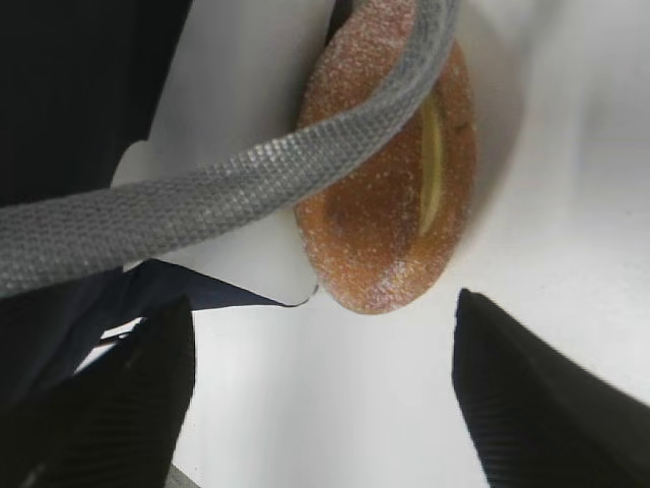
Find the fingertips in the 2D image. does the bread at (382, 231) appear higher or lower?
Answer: Higher.
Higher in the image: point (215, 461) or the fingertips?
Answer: The fingertips.
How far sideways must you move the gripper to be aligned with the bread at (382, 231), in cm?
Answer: Right 2.0 centimetres.
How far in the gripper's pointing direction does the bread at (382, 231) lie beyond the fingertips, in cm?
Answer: Roughly 4.4 centimetres.
